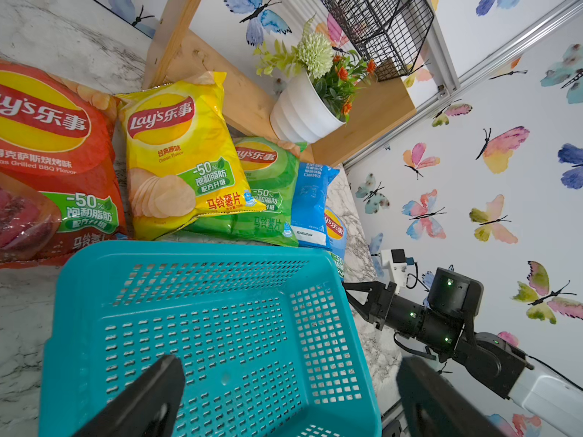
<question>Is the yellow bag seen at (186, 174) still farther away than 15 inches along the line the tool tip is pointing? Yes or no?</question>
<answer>no</answer>
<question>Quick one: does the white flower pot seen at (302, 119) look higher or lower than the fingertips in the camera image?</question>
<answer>higher</answer>
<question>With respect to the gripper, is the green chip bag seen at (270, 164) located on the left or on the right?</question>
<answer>left</answer>
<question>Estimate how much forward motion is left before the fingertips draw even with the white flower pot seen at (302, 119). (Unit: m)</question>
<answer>0.421 meters</answer>
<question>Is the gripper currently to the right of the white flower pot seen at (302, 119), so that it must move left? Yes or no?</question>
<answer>no</answer>
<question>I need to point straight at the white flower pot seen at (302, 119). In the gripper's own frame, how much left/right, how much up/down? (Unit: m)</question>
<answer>right 0.024 meters; up 0.046 meters</answer>
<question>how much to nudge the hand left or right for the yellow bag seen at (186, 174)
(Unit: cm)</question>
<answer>left 11.7 centimeters</answer>
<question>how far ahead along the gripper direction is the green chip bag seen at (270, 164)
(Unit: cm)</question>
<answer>32.0 centimeters</answer>
